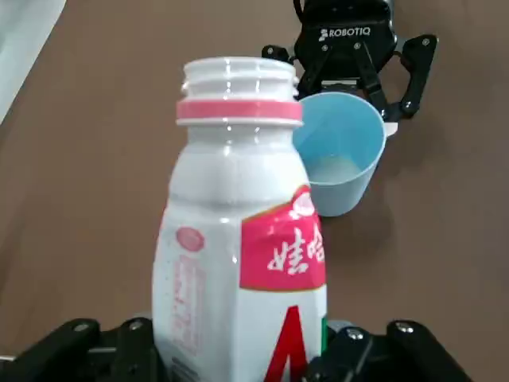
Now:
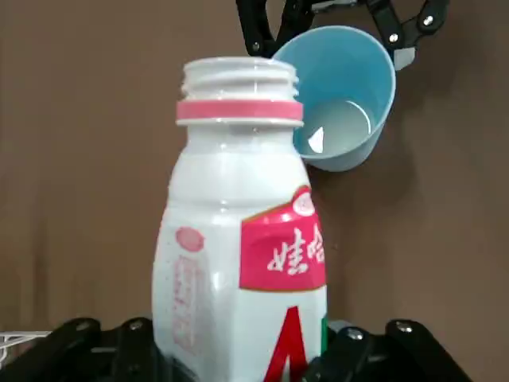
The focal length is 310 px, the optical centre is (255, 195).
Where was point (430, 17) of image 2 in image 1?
[409, 102]
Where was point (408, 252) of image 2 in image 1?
[386, 297]
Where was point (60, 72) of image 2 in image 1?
[83, 107]
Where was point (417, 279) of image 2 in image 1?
hidden
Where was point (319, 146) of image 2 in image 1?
hidden
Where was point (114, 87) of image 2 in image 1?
[132, 125]
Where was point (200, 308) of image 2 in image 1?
moved
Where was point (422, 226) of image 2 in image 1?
[399, 274]
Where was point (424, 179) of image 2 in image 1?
[401, 233]
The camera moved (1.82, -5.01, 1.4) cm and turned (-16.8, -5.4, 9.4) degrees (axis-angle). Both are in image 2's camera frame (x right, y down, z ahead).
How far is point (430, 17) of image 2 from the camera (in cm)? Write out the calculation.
In image 1: (409, 102)
Lens distortion: small
With the camera's turn undone = (409, 102) rotated by (16.8, 5.4, -9.4) degrees = (448, -54)
Disparity in y = -54 - 17 = -71 px
Pixels from centre = -54 - 195 = -249 px
Depth = (focal length * move down - pixels from centre * move ahead) / disparity = (310 * (-5.01) - (-249) * 1.4) / (-71) = (-1553.1 - (-348.6)) / (-71) = -1204.5 / (-71) = 17.0 cm
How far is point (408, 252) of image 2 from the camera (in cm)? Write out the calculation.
In image 1: (386, 297)
Lens distortion: small
With the camera's turn undone = (386, 297) rotated by (16.8, 5.4, -9.4) degrees = (423, 181)
Disparity in y = 181 - 252 = -71 px
Pixels from centre = 181 - 195 = -14 px
Depth = (focal length * move down - pixels from centre * move ahead) / disparity = (310 * (-5.01) - (-14) * 1.4) / (-71) = (-1553.1 - (-19.6)) / (-71) = -1533.5 / (-71) = 21.6 cm
